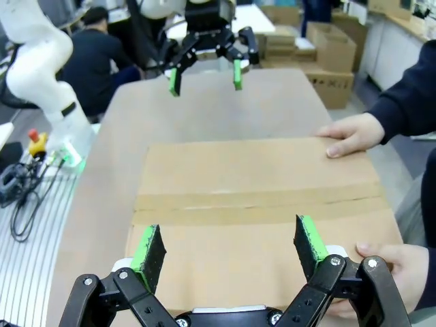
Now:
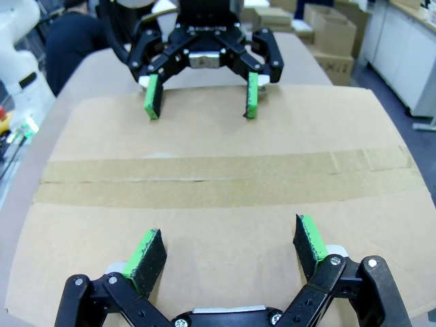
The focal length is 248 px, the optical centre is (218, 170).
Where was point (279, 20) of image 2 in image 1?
[284, 40]
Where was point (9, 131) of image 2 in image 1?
[44, 153]
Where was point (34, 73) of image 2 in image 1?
[74, 103]
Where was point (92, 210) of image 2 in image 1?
[184, 228]
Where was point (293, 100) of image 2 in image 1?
[305, 149]
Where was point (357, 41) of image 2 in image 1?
[357, 55]
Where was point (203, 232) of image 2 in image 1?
[257, 237]
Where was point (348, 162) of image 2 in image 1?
[339, 193]
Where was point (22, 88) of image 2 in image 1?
[64, 116]
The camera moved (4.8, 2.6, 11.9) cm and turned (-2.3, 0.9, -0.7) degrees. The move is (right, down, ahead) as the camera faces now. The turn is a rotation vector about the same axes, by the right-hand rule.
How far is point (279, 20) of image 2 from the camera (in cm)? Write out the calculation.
In image 1: (284, 40)
Lens distortion: too large to triangulate
Estimated depth ≈ 158.1 cm
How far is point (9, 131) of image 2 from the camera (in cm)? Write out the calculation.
In image 1: (44, 153)
Lens distortion: too large to triangulate
Estimated depth ≈ 56.7 cm
